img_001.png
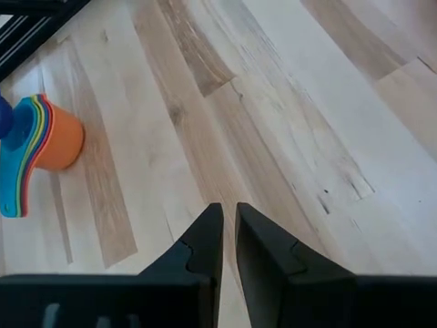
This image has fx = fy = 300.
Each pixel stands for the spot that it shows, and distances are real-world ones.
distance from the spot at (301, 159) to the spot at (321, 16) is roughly 6 inches
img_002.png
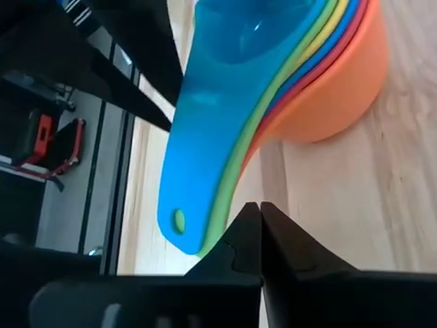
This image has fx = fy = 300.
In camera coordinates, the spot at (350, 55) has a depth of 4 inches.
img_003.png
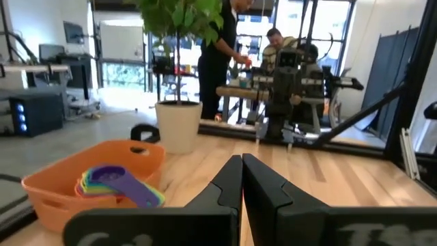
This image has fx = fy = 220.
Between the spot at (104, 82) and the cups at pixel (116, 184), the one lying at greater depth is the spot at (104, 82).
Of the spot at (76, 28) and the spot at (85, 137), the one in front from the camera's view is the spot at (85, 137).
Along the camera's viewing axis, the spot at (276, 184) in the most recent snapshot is 3 inches out.
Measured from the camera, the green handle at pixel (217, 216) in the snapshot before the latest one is 5 inches away.
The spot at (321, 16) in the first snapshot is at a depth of 11 inches.
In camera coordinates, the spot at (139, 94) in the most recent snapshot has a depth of 196 inches.
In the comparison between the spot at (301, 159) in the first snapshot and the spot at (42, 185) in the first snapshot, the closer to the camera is the spot at (301, 159) in the first snapshot.
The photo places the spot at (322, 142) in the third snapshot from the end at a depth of 10 inches.
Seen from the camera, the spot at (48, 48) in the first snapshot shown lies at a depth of 19 inches.
